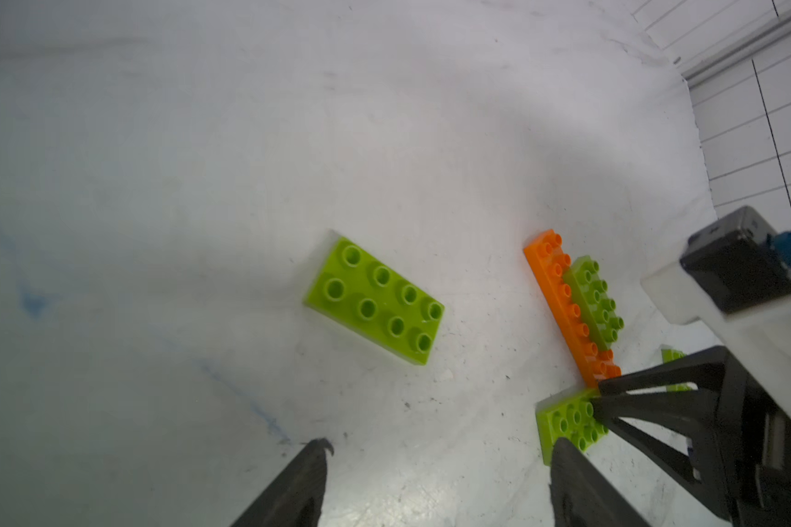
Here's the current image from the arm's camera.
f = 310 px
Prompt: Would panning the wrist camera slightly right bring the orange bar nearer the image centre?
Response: yes

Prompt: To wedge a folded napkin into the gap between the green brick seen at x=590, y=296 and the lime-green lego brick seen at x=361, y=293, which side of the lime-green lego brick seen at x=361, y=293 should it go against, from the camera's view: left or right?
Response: right

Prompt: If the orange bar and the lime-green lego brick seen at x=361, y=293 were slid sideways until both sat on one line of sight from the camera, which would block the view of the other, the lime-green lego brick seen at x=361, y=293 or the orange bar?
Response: the lime-green lego brick

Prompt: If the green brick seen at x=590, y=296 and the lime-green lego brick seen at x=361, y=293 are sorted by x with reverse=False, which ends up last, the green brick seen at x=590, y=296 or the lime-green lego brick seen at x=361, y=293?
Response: the green brick

